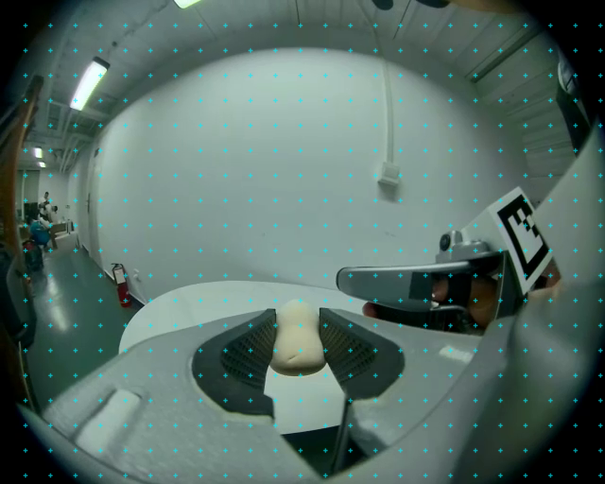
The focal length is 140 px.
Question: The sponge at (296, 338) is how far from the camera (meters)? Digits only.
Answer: 0.099

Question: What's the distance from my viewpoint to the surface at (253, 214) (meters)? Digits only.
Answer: 0.648

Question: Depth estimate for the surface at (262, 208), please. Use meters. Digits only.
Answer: 0.640

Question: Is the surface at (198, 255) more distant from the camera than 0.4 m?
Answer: Yes

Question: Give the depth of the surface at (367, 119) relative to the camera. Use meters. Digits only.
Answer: 0.521

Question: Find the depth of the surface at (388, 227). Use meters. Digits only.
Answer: 0.604

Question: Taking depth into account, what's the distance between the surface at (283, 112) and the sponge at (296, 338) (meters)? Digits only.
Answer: 0.838

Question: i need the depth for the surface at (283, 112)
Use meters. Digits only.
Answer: 0.548

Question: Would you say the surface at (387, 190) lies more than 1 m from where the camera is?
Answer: No

